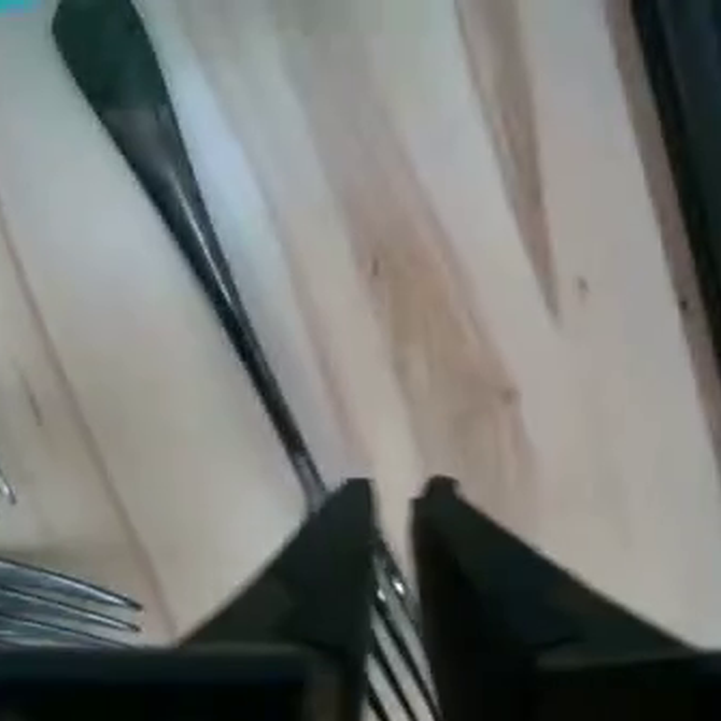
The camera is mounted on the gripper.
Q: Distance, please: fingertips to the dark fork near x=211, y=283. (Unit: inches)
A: 3.5
